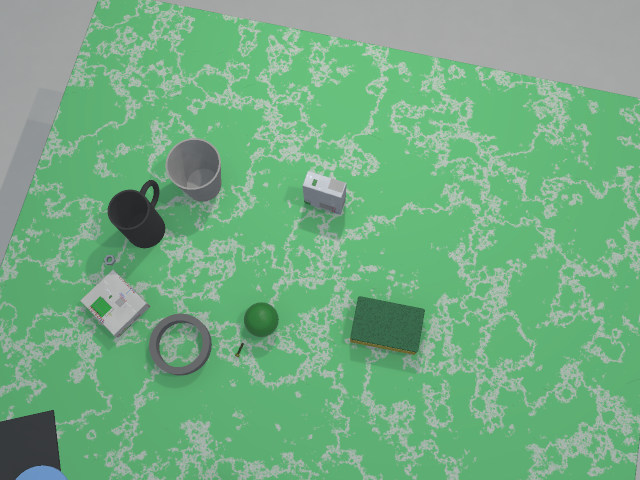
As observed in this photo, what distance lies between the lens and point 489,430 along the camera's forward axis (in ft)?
3.770

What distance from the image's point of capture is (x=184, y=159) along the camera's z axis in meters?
1.226

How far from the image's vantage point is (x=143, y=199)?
1177 millimetres

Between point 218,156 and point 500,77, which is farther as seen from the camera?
point 500,77

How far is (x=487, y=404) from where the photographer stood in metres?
1.160

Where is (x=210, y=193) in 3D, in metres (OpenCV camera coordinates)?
(-0.186, -0.079, 1.223)

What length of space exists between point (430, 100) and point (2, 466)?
90.8 cm

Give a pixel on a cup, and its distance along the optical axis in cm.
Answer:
[195, 168], 126.7 cm

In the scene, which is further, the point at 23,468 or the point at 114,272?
the point at 114,272

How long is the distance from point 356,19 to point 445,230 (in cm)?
118.8

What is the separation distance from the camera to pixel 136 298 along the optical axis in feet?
3.895

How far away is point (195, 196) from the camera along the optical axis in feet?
4.000

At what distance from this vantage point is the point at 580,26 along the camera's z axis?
86.71 inches

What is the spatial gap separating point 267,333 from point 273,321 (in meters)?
0.022

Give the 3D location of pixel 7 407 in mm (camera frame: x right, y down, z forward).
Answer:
(-508, 272, 1170)

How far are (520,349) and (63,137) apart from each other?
880 mm

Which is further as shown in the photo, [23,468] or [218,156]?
[218,156]

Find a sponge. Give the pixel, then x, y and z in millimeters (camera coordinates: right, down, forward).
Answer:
(387, 325), at (109, 138, 1159)

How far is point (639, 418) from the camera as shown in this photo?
45.31 inches
